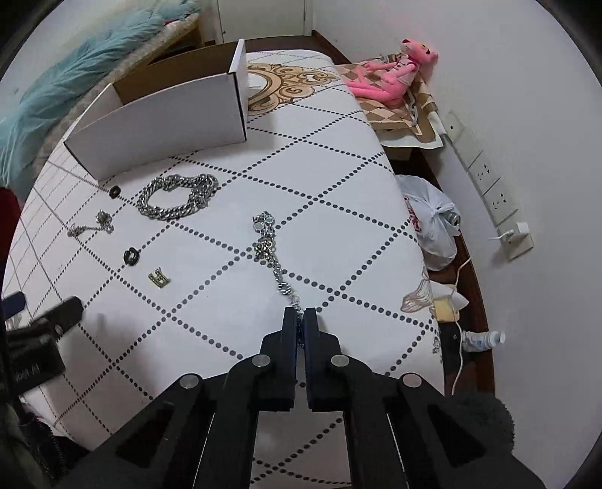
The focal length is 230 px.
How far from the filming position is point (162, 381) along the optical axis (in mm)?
111

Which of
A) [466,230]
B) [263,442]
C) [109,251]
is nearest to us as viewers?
[263,442]

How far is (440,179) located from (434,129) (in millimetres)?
168

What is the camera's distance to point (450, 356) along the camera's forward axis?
482 mm

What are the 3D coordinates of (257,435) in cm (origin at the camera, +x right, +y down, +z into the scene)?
(-2.4, 10.3, 10.2)

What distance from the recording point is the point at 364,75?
2.084 ft

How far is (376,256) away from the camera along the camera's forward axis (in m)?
0.146

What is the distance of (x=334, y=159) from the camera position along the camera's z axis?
0.178 m

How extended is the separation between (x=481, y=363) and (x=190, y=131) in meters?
0.786

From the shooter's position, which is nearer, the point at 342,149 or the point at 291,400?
the point at 291,400

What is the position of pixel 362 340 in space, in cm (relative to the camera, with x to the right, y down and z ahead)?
(3.7, 5.0, 12.5)

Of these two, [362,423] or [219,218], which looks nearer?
[362,423]

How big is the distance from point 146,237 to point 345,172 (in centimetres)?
16.4

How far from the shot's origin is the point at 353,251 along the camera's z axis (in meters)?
0.147

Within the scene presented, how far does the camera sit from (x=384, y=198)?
0.537ft

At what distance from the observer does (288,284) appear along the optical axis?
0.452 feet

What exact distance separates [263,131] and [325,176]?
0.258 ft

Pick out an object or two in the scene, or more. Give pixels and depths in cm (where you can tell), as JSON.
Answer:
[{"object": "charm bracelet", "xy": [269, 244]}, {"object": "thin necklace", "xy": [105, 220]}, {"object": "open cardboard box", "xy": [158, 124], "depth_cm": 14.3}, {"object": "small gold clip", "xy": [159, 278], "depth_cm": 13.7}, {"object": "chunky chain bracelet", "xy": [175, 197]}]
